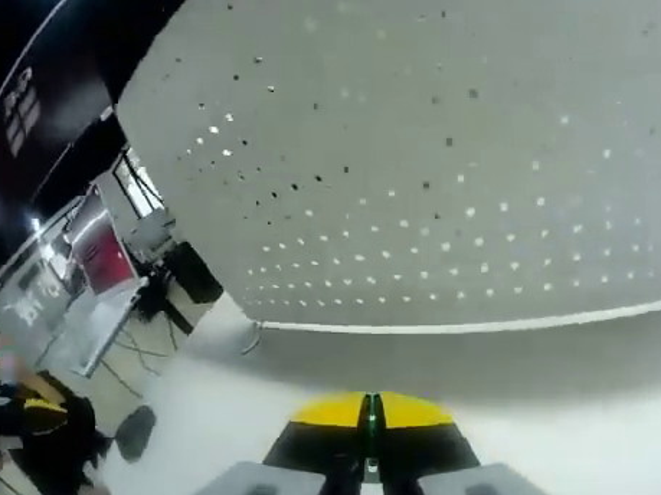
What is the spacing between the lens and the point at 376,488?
0.18 m

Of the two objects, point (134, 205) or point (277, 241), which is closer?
point (277, 241)

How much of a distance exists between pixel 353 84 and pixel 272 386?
31.7cm

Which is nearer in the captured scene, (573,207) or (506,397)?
(573,207)

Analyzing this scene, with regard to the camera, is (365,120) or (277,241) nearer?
(365,120)

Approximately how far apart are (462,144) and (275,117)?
0.14m

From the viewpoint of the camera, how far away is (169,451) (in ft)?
0.96

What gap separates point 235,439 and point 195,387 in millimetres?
144

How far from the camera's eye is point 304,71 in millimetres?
179

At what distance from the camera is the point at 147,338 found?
254.4cm

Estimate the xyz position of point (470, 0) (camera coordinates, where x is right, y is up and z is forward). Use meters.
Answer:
(0.069, 0.135, 0.110)

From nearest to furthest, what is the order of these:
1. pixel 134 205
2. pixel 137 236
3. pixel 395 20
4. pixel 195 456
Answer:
pixel 395 20, pixel 195 456, pixel 137 236, pixel 134 205

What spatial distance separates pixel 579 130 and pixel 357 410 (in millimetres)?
186

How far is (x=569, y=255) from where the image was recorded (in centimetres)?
17.3

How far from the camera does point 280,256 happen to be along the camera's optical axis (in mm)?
314

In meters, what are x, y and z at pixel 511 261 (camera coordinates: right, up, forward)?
(0.136, -0.010, 0.200)

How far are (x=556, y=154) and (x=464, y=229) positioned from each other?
8.6 cm

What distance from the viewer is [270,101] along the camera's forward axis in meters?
0.20

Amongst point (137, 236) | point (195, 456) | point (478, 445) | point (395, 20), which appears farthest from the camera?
point (137, 236)

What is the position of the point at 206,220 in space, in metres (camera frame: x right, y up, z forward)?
(-0.145, 0.031, 0.333)

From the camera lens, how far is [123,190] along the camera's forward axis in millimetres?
4893

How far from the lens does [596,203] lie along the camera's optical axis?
142 millimetres

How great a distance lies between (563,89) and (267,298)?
0.37 m
